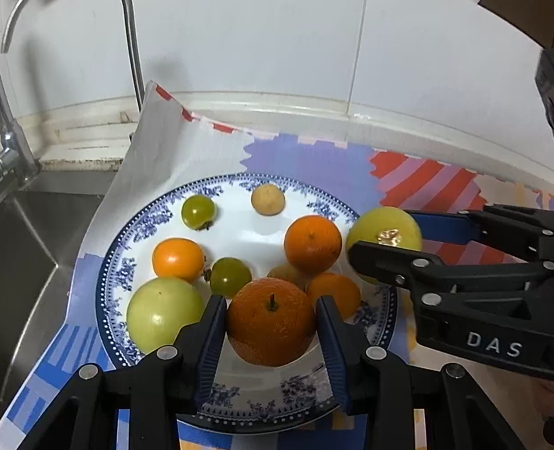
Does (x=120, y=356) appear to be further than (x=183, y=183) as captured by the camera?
No

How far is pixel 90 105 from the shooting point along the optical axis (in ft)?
1.05

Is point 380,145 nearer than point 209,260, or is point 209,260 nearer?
point 209,260

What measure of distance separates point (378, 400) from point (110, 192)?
0.25m

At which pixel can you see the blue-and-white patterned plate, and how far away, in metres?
(113, 285), 0.169 metres

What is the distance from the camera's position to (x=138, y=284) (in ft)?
0.58

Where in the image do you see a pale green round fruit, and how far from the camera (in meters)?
(163, 314), 0.126 meters

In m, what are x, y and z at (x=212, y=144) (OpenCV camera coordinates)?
(-0.078, -0.097, 0.314)

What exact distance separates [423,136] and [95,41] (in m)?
0.47

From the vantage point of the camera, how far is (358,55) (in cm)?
26.5

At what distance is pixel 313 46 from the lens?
0.27m

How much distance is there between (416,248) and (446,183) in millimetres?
236

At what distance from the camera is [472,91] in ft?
0.86

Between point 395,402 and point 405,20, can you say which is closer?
point 395,402

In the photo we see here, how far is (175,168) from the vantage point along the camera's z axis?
0.29 meters

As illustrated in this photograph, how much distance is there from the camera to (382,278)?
5.07 inches

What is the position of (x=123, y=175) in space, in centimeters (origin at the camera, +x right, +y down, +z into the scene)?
(-14.2, -4.7, 22.2)

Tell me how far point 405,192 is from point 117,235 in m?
0.29

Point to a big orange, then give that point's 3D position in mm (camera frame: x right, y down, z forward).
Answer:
[271, 322], at (-2, 37, 99)

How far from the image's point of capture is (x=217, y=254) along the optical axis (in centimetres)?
20.9
